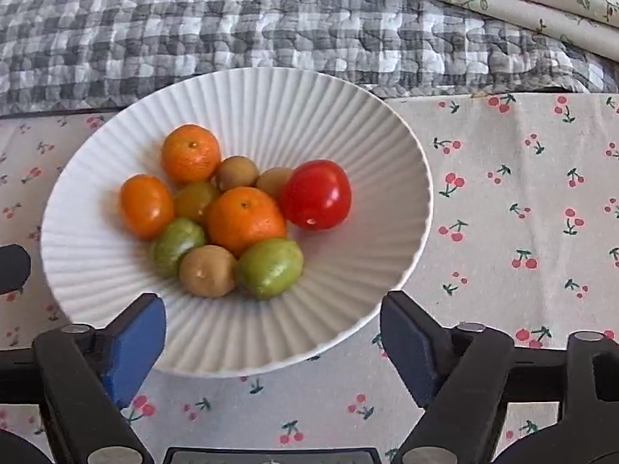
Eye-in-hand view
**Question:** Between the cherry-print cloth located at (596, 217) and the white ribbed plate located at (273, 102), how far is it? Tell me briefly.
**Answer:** Roughly 21.7 centimeters in a straight line.

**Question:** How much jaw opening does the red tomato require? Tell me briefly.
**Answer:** About 3.9 centimeters, judging by the image.

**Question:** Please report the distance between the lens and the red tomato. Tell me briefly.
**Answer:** The red tomato sits about 27.6 centimeters away.

